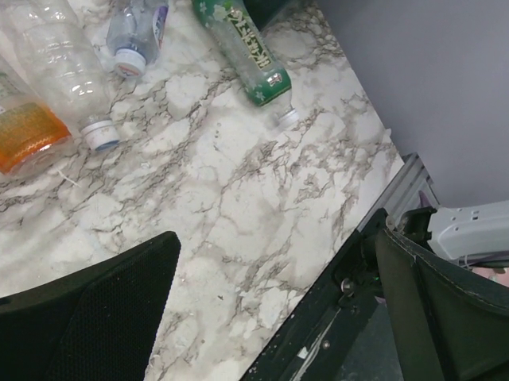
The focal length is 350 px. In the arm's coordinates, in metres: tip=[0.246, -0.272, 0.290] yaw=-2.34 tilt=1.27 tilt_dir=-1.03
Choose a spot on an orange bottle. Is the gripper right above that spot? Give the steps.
Orange bottle: pixel (5, 121)
Spot straight below the gripper: (115, 275)
Error right in the picture ≈ -0.111 m
Error up in the picture ≈ 0.112 m
Picture right, in the arm's axes = (cos(yaw), sin(yaw)) = (cos(-2.34), sin(-2.34)) = (-0.696, -0.718)
Picture up, in the arm's axes = (-sin(yaw), cos(yaw)) = (0.718, -0.696)
Move = error right · picture right + error up · picture up = -0.111 · (-0.696, -0.718) + 0.112 · (0.718, -0.696) = (0.158, 0.002) m
New position = tip + move = (0.246, -0.272) + (0.158, 0.002) = (0.404, -0.270) m
Length of the move = √(0.158² + 0.002²) = 0.158 m
Lined up (within 0.02 m)? 0.158 ≥ 0.02, so no
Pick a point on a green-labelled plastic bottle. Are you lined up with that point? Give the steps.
Green-labelled plastic bottle: pixel (239, 39)
Spot straight below the gripper: (115, 275)
Error right in the picture ≈ 0.101 m
Error up in the picture ≈ 0.313 m
Picture right, in the arm's axes = (cos(yaw), sin(yaw)) = (cos(-2.34), sin(-2.34)) = (-0.696, -0.718)
Picture up, in the arm's axes = (-sin(yaw), cos(yaw)) = (0.718, -0.696)
Move = error right · picture right + error up · picture up = 0.101 · (-0.696, -0.718) + 0.313 · (0.718, -0.696) = (0.154, -0.290) m
New position = tip + move = (0.246, -0.272) + (0.154, -0.290) = (0.400, -0.562) m
Length of the move = √(0.154² + (-0.290)²) = 0.328 m
Lined up (within 0.02 m)? 0.328 ≥ 0.02, so no
